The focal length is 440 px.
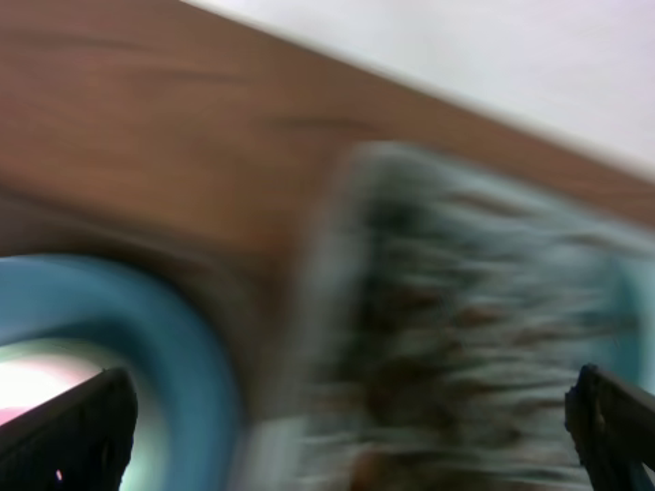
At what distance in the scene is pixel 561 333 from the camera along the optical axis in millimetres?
336

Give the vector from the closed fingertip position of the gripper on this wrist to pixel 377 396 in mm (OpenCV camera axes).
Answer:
(30, 67, 204)

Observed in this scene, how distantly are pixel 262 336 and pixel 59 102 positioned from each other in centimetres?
23.0

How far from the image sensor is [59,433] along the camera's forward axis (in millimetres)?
75

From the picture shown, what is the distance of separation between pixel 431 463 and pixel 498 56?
0.332 meters

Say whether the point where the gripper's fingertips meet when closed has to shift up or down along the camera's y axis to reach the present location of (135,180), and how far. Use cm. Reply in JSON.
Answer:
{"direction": "up", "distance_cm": 8.1}

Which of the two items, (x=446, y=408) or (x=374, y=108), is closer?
(x=446, y=408)

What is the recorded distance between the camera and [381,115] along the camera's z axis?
0.404 metres

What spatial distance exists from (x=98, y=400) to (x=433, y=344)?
26.6 cm

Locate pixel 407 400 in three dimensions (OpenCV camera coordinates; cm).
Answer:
(5.5, 10.6, 30.2)

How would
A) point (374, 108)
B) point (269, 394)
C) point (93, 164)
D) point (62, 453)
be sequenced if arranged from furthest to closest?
point (374, 108) → point (93, 164) → point (269, 394) → point (62, 453)

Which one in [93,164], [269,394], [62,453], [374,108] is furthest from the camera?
[374,108]

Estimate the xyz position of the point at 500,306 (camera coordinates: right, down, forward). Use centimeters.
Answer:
(13.4, 4.7, 33.8)

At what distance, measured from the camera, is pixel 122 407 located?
9.4 centimetres

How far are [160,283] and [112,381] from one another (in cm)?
22.2

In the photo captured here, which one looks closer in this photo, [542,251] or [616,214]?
[542,251]

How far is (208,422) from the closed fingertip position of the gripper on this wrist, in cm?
18.7

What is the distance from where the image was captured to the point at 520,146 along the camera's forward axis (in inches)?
17.01

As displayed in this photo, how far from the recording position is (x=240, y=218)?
334 mm

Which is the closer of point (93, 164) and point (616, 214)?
point (93, 164)

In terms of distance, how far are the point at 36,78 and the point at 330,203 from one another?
0.787 feet

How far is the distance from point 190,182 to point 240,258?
0.072 metres

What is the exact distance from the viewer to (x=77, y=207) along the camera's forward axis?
0.305 meters

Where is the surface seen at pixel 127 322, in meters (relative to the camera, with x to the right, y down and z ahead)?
(-0.117, 0.045, 0.264)

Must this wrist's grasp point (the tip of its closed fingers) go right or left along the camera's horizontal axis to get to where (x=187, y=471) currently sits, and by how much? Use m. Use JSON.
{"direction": "left", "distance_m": 0.082}

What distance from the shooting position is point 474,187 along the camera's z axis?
1.077 ft

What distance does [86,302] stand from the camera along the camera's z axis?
0.260 m
